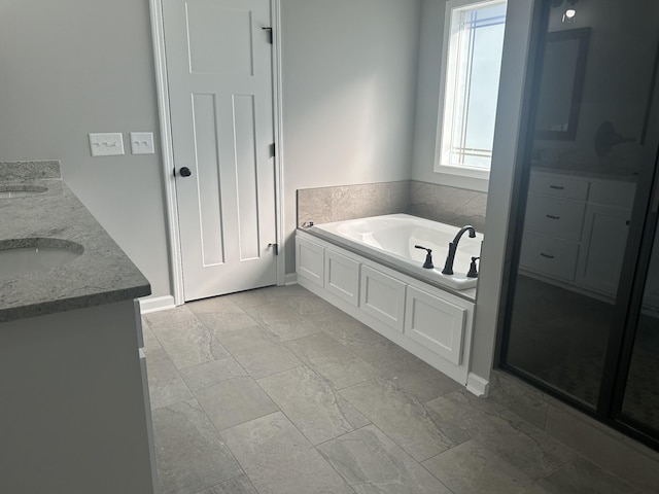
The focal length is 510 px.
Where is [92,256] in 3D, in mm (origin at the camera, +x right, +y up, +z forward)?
(-658, -27, 1411)

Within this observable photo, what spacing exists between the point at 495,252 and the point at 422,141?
2.16m

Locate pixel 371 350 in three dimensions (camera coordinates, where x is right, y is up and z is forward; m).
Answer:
(0.25, -0.62, 3.03)

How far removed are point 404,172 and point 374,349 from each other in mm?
1913

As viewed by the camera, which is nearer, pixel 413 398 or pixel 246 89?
pixel 413 398

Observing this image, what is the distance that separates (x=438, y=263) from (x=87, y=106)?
8.16 ft

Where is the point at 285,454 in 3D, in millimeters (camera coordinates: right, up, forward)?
(-181, -859, 2109)

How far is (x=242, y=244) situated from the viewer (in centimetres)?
385

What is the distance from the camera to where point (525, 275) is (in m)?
2.28

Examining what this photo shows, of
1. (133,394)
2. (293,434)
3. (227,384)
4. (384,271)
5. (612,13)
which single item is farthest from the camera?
(384,271)

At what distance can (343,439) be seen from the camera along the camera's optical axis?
221 cm

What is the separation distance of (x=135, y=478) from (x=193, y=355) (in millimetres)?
1639

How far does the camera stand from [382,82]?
13.5ft

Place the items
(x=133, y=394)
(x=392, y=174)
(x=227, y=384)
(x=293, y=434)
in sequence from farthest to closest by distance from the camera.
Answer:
(x=392, y=174) → (x=227, y=384) → (x=293, y=434) → (x=133, y=394)

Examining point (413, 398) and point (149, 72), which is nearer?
point (413, 398)

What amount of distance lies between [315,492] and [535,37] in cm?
198

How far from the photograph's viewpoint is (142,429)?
4.32 ft

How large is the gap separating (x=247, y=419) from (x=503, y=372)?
1224 millimetres

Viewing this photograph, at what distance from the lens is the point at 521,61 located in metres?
2.11

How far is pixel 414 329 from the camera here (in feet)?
9.57

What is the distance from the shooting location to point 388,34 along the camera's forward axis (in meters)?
4.02

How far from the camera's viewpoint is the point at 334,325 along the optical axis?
3373mm

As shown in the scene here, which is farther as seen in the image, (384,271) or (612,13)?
(384,271)
